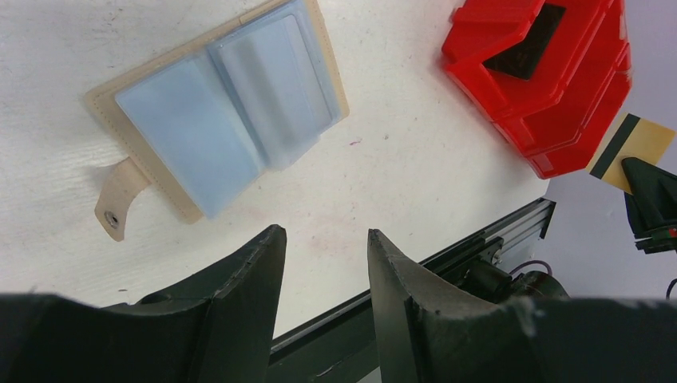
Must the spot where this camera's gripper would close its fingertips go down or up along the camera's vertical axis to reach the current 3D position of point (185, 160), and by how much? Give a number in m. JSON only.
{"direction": "up", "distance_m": 0.039}

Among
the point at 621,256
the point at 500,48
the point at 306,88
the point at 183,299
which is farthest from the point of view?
the point at 621,256

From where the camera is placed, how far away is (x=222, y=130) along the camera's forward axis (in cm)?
23.2

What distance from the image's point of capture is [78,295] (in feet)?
0.729

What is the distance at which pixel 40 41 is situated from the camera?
0.550ft

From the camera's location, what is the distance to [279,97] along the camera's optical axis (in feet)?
0.808

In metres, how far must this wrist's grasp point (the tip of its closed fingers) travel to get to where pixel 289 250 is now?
0.181

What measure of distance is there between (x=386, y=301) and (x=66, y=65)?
0.654 ft

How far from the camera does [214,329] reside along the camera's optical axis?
2.66 inches

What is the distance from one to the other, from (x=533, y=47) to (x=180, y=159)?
1.244 feet

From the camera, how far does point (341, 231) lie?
358 millimetres

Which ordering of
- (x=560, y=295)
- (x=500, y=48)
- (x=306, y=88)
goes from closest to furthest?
(x=306, y=88) < (x=500, y=48) < (x=560, y=295)

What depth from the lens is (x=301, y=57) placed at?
0.813 ft

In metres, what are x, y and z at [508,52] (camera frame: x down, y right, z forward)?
(-0.161, 0.193, 0.383)

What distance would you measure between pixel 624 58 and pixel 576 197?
0.321 m

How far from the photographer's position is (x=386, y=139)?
34.7cm

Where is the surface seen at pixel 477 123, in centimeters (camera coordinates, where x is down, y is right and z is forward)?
(-9.3, 17.9, 44.0)

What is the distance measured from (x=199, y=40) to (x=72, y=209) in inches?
4.99

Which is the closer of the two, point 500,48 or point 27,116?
point 27,116

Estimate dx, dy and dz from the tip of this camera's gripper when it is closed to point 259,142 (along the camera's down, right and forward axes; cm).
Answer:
(-5.6, -5.1, 10.3)

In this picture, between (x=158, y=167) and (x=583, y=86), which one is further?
(x=583, y=86)

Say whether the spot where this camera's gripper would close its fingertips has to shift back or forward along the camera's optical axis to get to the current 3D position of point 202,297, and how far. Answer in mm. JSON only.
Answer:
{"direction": "back", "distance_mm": 74}

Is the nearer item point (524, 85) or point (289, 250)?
point (289, 250)

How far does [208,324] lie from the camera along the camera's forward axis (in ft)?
0.213

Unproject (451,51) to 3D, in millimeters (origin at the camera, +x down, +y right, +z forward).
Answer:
(-141, 112, 336)

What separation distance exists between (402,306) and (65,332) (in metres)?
0.056

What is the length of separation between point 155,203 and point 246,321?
0.567ft
